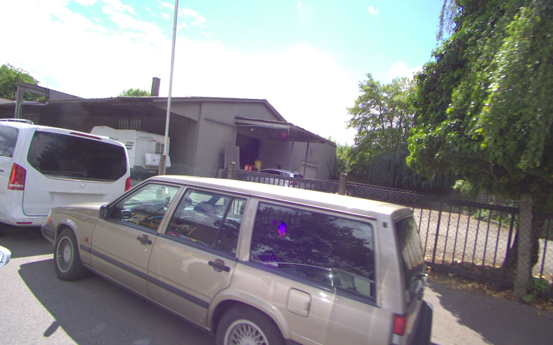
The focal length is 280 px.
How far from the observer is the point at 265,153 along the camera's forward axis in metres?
23.4

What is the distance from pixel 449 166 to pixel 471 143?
6.17 feet

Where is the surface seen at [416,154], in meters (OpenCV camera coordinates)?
(2.70, -0.48, 5.51)

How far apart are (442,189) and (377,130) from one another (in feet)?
31.8

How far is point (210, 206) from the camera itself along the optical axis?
283 cm

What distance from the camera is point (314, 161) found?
31.5m

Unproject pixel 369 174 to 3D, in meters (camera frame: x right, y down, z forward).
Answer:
(9.89, -0.56, 30.45)

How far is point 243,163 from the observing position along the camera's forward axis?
21546 mm

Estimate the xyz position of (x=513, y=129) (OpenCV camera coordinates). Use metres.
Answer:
(3.01, -0.62, 3.63)

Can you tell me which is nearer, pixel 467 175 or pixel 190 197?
pixel 190 197

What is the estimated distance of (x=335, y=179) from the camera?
120 ft

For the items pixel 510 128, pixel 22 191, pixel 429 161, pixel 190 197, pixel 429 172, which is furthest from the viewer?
pixel 429 172

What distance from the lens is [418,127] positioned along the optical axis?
5730mm

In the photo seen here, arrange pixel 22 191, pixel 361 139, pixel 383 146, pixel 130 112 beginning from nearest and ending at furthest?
pixel 22 191
pixel 130 112
pixel 383 146
pixel 361 139

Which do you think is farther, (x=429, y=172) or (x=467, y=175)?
(x=429, y=172)

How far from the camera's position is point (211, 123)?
18004 mm

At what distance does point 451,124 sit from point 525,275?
246 cm

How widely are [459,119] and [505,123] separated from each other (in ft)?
4.02

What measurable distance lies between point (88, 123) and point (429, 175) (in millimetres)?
27343

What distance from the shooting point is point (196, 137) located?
17.4 m

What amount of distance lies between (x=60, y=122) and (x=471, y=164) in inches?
1303

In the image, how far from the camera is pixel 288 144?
26296 mm

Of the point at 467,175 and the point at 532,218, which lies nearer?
the point at 532,218
